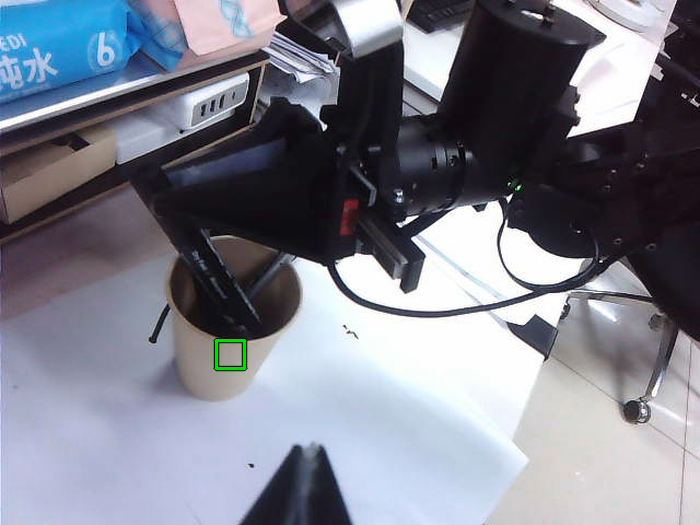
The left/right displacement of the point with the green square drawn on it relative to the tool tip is 64 mm left.
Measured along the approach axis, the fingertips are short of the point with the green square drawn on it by 151 mm.
